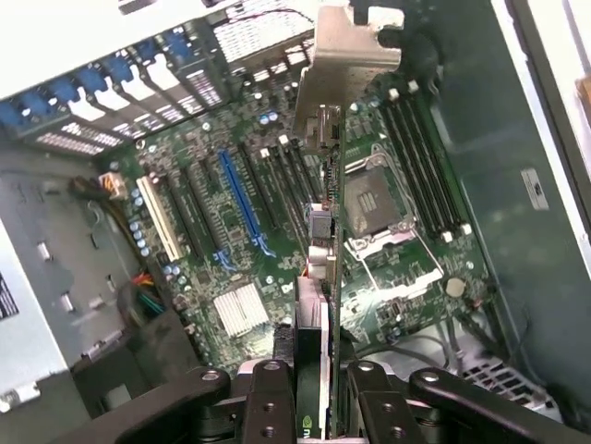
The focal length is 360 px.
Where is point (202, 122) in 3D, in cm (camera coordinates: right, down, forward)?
(-9.2, -10.3, 36.1)

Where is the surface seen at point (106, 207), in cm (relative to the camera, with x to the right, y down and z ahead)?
(-18.1, -1.8, 34.9)

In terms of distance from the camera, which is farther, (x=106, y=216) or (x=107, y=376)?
(x=106, y=216)

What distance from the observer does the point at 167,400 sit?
0.086 metres

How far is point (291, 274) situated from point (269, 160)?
0.115 meters

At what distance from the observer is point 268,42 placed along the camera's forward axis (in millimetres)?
312

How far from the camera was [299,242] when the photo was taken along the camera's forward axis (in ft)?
1.202

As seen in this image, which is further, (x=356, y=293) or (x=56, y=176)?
(x=356, y=293)

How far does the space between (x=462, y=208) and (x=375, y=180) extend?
0.093m

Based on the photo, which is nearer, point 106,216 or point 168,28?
point 168,28

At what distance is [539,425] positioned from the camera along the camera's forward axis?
78 mm

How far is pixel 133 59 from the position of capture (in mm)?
245

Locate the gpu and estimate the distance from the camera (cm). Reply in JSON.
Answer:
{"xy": [316, 314], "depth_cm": 12.8}

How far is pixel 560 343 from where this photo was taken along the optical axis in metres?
0.296

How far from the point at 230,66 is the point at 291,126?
0.079m

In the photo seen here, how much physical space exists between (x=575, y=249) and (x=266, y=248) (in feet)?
0.801

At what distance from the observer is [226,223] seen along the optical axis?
0.366 meters

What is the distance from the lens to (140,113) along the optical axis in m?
0.301
